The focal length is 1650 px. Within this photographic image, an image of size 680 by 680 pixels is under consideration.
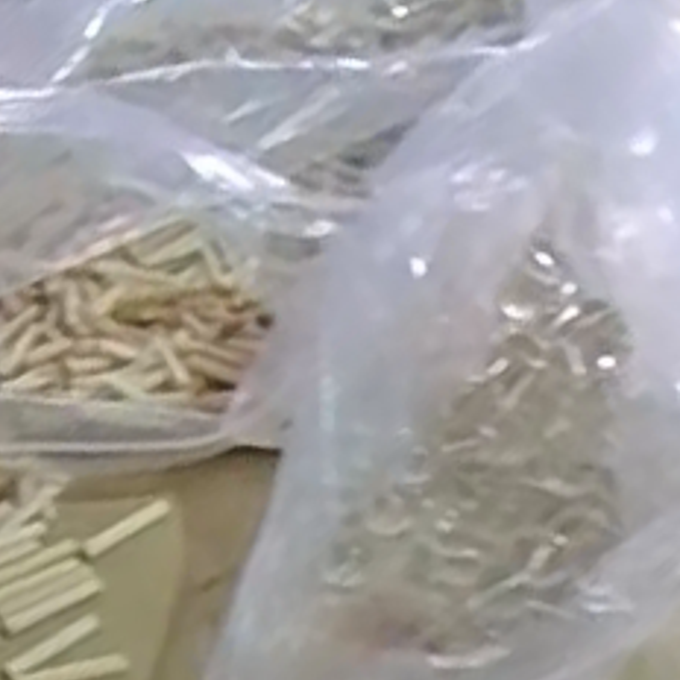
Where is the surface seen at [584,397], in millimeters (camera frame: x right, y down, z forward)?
(73, 18, 504)

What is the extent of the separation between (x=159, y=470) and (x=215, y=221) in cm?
13.0

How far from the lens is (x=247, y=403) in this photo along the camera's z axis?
48.4 centimetres

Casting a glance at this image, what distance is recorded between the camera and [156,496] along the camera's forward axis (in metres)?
0.495

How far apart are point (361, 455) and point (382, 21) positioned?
10.27 inches

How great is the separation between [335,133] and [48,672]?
0.262 meters

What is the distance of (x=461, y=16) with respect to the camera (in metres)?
0.682

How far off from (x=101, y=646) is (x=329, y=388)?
9.6 cm

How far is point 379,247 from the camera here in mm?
465

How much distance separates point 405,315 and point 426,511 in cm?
5.6

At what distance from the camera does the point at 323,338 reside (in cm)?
46.5

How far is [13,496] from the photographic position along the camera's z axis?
0.494 meters

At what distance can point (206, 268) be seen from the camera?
1.925 ft

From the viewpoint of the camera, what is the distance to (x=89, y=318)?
55.7cm

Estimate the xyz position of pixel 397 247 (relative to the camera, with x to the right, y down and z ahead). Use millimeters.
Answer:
(16, -26, 467)

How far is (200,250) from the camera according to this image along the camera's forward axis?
0.596 metres

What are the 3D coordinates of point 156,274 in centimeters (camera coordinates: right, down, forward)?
(-6.5, -2.3, 58.4)

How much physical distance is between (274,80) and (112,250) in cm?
9.2
